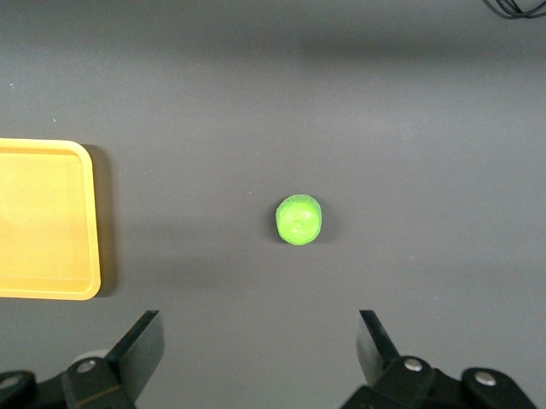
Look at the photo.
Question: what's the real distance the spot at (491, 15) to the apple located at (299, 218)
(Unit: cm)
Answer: 41.5 cm

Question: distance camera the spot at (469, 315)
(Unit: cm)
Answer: 57.2 cm

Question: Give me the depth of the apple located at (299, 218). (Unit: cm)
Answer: 46.8 cm

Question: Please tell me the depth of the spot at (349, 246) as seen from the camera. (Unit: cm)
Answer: 55.3 cm

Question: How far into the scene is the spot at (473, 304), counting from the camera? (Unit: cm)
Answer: 56.8 cm

